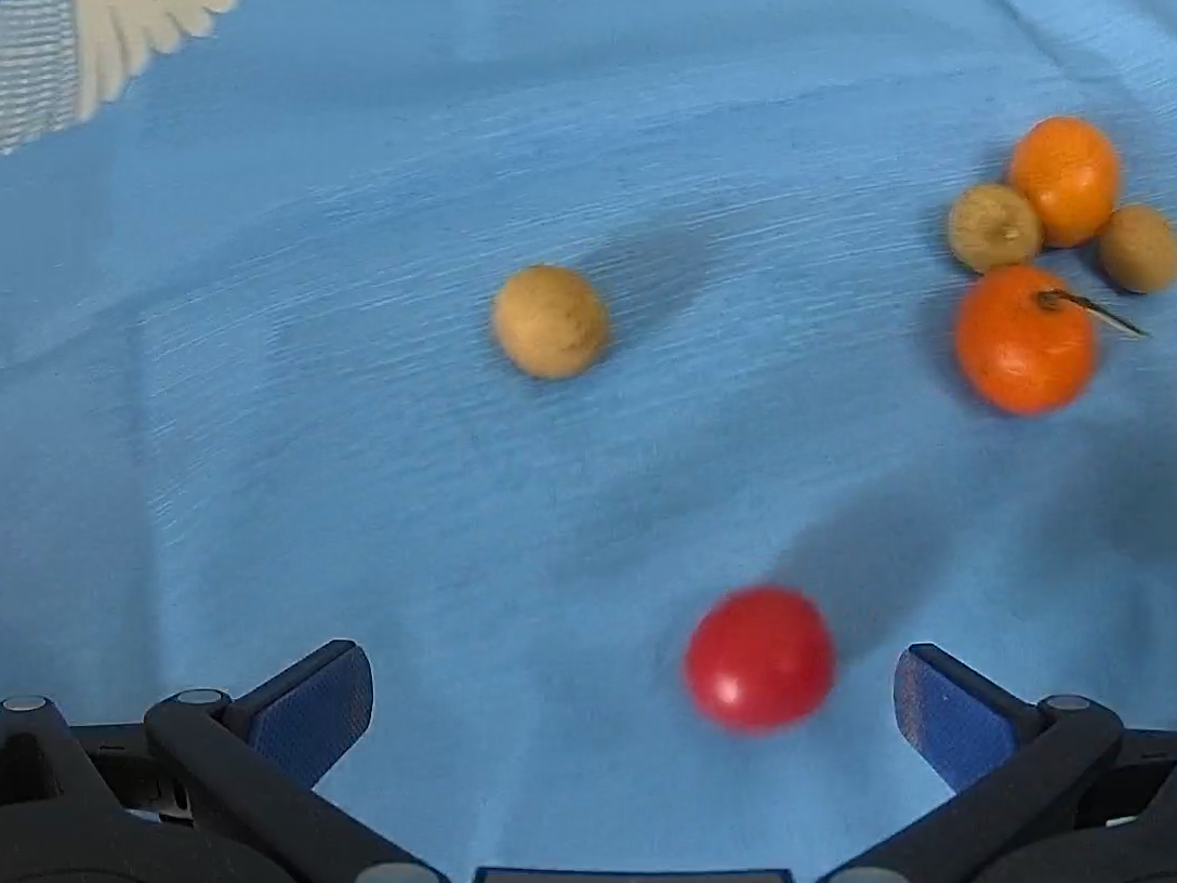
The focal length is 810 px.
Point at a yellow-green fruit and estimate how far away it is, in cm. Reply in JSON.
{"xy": [550, 316], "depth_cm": 18.0}
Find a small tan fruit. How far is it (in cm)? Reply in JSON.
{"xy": [994, 228], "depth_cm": 19.4}
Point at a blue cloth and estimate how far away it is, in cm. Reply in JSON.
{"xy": [195, 120], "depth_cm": 22.7}
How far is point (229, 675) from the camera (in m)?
0.17
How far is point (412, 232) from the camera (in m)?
0.21
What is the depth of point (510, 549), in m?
0.18
